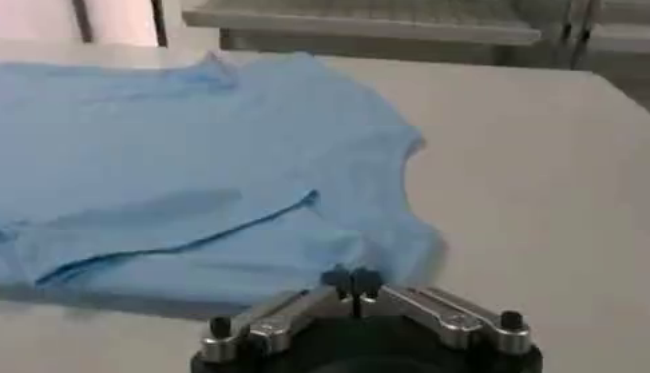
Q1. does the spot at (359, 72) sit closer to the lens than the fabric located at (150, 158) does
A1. no

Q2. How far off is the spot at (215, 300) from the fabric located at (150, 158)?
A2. 0.179 m

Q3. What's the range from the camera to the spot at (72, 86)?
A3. 0.512 m

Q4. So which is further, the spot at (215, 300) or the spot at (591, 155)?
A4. the spot at (591, 155)

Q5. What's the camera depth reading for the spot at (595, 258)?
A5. 0.269 m

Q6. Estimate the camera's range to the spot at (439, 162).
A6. 0.370 m

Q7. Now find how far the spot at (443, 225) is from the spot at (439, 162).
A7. 0.088 m

